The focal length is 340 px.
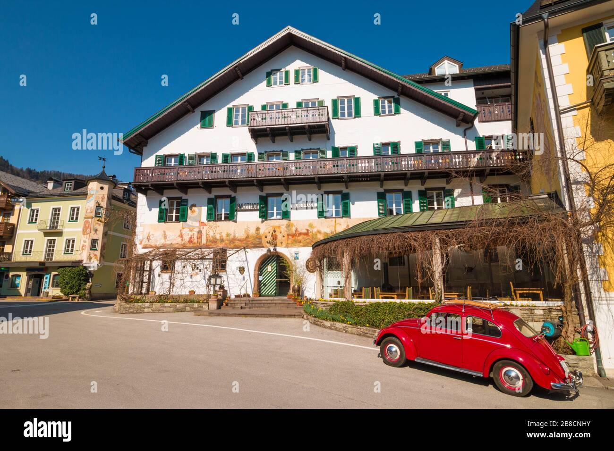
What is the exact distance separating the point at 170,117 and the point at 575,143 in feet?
78.3

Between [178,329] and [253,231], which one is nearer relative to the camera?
[178,329]

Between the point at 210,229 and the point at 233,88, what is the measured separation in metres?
10.8

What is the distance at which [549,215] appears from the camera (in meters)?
9.01

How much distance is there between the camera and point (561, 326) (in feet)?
29.8

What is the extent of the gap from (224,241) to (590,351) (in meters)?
18.6

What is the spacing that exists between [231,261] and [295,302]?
5.80 metres

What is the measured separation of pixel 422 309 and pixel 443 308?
126 inches

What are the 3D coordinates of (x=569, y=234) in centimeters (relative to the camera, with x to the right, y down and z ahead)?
(680, 24, 870)

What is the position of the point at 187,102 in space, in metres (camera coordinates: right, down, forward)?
(-8.63, -8.90, 24.28)

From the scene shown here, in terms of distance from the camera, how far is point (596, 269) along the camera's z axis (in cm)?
855

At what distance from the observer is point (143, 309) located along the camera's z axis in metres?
18.7

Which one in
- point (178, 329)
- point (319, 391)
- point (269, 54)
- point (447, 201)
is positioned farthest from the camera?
point (269, 54)

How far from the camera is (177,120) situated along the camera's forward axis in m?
25.1

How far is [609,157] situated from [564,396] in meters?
6.59

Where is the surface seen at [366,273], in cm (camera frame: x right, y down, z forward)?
(357, 286, 2003)

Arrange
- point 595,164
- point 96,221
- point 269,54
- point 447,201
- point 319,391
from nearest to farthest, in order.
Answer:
point 319,391
point 595,164
point 447,201
point 269,54
point 96,221

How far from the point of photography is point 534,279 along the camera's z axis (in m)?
16.5

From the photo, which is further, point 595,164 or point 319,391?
point 595,164

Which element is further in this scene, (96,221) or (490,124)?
(96,221)

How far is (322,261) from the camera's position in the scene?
16.0 metres

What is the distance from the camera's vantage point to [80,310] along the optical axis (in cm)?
2052

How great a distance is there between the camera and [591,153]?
30.0ft
